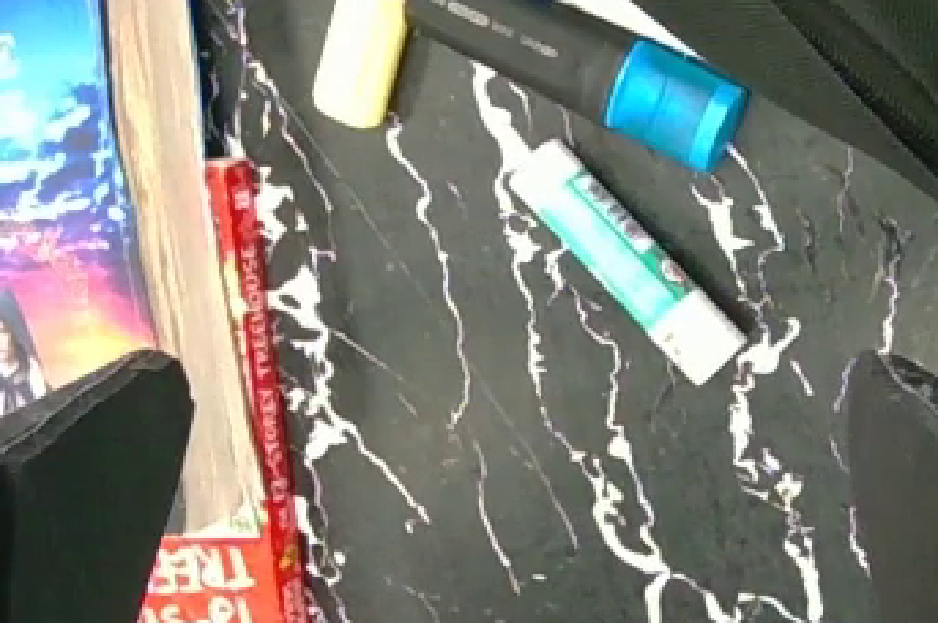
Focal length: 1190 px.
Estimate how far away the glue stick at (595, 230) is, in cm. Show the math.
Real size ≈ 8.2 cm
Opposite edges: (525, 157), (724, 364)
Size in pixels = sqrt((724 - 525)^2 + (364 - 157)^2) = 287 px
Depth = focal length * real size / size in pixels = 1190 * 8.2 / 287 = 34.0 cm
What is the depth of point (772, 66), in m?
0.26
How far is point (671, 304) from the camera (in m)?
0.33
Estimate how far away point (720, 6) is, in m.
0.27
